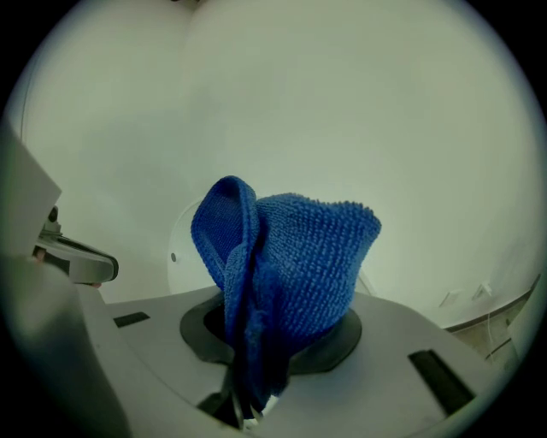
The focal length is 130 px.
Question: depth from camera for pixel [345, 318]
Answer: About 41 mm

Question: Estimate the real-world distance between pixel [316, 314] and pixel [334, 302].
Answer: About 9 mm

Question: How far does the camera sit from pixel [316, 314]?
Answer: About 43 mm

Question: Is pixel [334, 302] in excess of 100 mm from the lens?
Answer: Nope

